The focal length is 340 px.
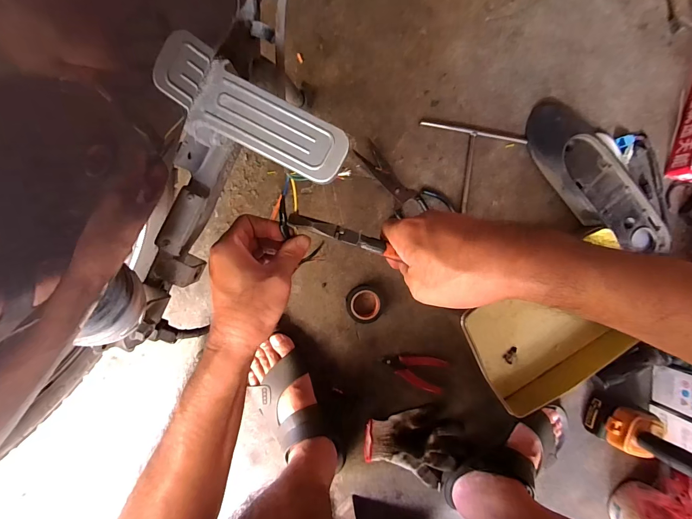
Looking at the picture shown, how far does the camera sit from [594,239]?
58.1 centimetres

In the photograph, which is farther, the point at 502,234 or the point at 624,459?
the point at 624,459

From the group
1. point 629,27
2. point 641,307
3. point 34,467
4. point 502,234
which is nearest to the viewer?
point 641,307

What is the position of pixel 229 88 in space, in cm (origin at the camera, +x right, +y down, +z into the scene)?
(-7.7, -11.3, 22.4)

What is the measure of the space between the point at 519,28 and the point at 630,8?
24.3 centimetres

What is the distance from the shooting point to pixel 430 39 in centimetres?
57.5

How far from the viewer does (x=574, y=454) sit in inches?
26.18

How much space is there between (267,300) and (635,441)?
68.1 cm

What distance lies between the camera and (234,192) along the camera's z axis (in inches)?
21.46

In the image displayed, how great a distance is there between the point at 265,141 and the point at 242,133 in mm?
16

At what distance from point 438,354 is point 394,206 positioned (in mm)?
278

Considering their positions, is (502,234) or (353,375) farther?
(353,375)

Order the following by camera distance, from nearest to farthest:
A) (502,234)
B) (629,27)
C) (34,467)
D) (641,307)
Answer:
1. (641,307)
2. (502,234)
3. (34,467)
4. (629,27)

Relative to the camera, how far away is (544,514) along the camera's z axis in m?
0.48

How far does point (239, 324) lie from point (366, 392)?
0.40 meters

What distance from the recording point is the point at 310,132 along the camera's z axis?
0.728 ft

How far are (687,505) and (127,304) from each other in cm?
87.6

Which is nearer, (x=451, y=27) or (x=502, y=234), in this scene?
(x=502, y=234)

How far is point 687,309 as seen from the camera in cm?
17.6

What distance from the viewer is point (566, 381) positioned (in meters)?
0.61

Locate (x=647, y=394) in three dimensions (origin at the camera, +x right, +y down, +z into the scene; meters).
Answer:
(0.604, 0.271, 0.682)

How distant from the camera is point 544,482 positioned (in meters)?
0.66

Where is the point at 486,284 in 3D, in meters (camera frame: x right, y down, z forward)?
(0.090, 0.016, 0.220)
